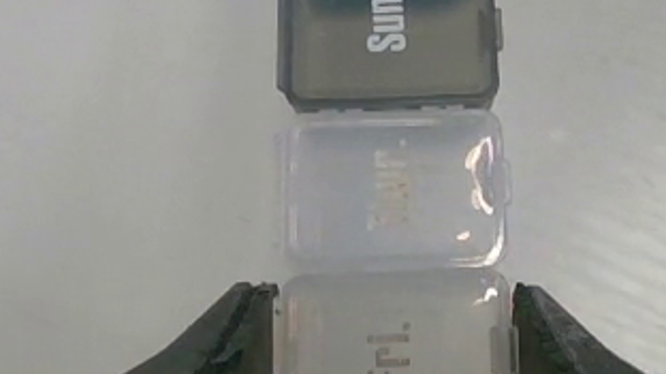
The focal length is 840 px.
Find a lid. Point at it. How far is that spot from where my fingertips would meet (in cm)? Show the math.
Where the fingertips would meet: pixel (398, 306), depth ≈ 14.9 cm
Lid: pixel (385, 37), depth ≈ 15.0 cm
Ahead = object depth − fingertip depth = 15.0 − 14.9 = 0.1 cm
Right of the fingertips ≈ -0.2 cm
Down from the fingertips ≈ -4.8 cm
Distance = √(ahead² + right² + down²) = √(0.1² + (-0.2)² + (-4.8)²) = 4.8 cm
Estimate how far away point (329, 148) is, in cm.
15.0
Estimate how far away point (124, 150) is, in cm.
24.0
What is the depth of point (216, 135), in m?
0.237
